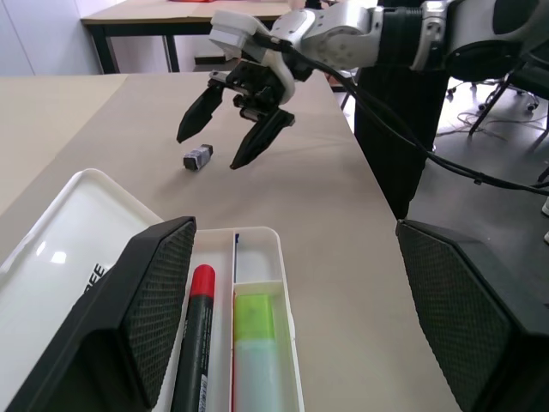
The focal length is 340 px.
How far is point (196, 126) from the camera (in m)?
0.366
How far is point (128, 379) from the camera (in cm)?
6.3
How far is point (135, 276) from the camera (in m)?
0.066
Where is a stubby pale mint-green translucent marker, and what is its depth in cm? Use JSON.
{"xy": [258, 392], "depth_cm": 19.1}
